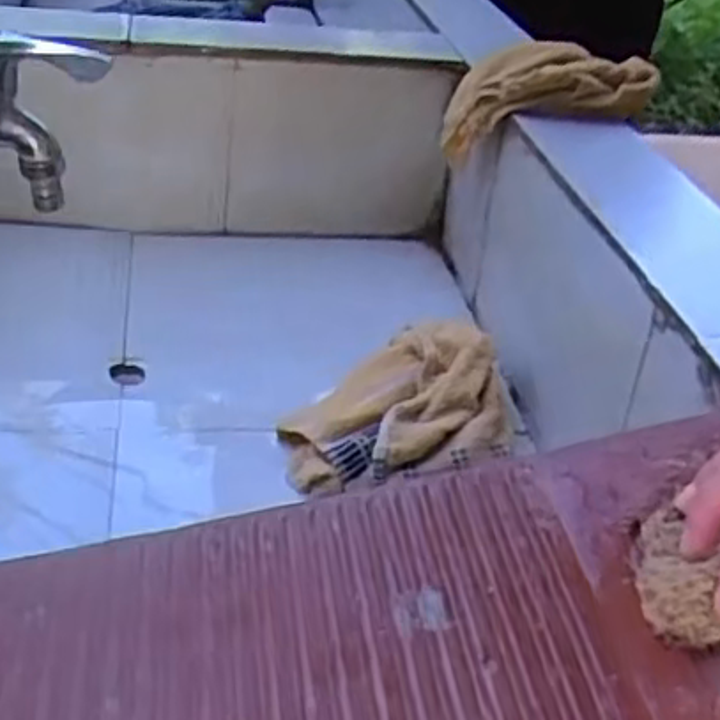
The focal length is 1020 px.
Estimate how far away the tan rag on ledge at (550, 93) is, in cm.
79.9
